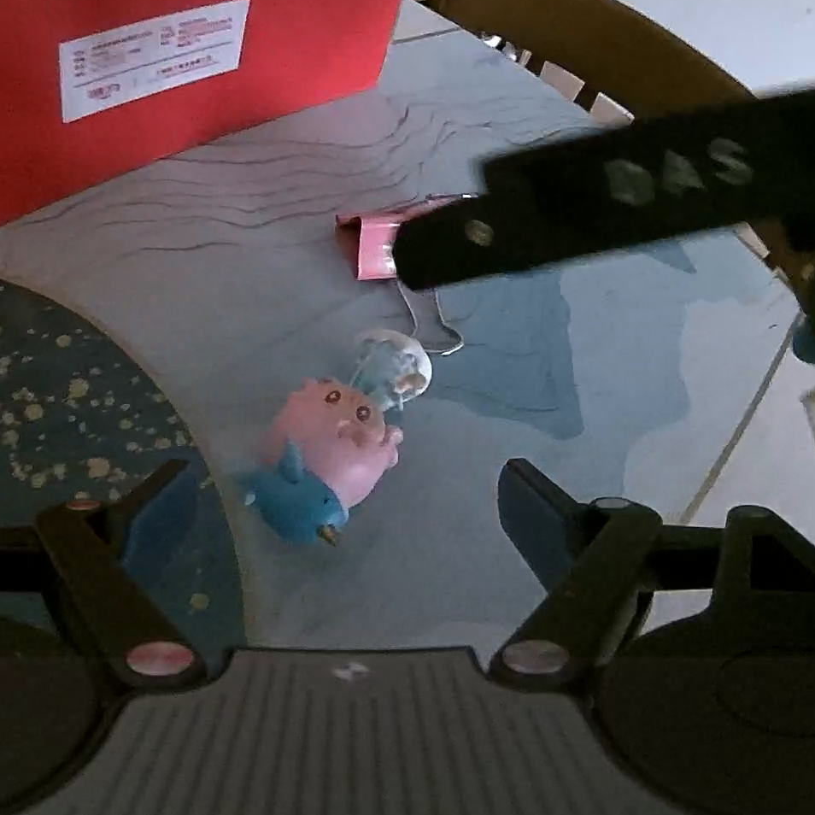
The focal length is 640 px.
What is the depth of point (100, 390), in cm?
19.5
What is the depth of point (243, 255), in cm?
24.4
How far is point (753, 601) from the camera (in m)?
0.061
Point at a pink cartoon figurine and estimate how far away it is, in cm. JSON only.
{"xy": [338, 428], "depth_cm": 16.6}
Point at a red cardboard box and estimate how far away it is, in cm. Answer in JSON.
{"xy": [2, 35], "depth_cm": 16.9}
